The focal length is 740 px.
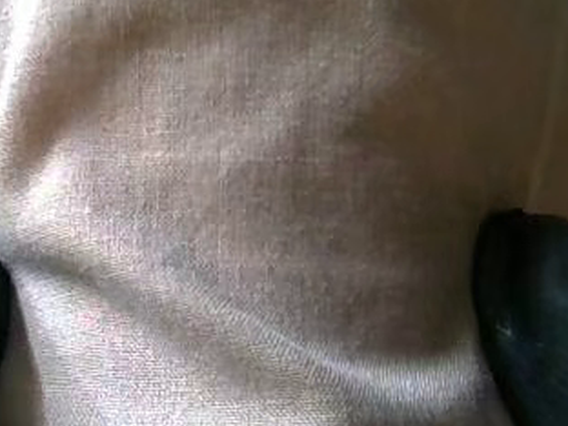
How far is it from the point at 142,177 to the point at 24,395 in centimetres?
3.0

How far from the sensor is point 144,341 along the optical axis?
7.8cm

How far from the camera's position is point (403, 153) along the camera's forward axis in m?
0.08

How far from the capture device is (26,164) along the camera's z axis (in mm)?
82

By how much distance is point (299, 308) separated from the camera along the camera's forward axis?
7.9 cm

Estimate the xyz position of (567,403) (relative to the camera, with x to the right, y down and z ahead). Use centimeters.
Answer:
(3.0, 2.0, 7.7)

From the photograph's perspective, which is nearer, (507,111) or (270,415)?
(270,415)

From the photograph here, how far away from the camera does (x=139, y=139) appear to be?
0.08m

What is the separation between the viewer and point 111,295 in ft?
0.26

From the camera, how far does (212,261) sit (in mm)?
78

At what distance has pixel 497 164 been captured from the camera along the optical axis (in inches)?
3.68

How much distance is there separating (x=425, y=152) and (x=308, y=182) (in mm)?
15

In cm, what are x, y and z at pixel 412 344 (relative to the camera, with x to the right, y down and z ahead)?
(1.4, 1.5, 8.1)

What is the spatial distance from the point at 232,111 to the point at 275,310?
0.02m

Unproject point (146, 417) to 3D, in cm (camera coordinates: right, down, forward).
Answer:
(-1.5, 2.2, 7.5)

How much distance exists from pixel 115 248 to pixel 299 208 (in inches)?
0.81

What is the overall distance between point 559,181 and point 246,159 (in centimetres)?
5.0

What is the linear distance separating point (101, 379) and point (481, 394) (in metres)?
0.04

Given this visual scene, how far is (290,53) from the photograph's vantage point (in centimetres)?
7.7
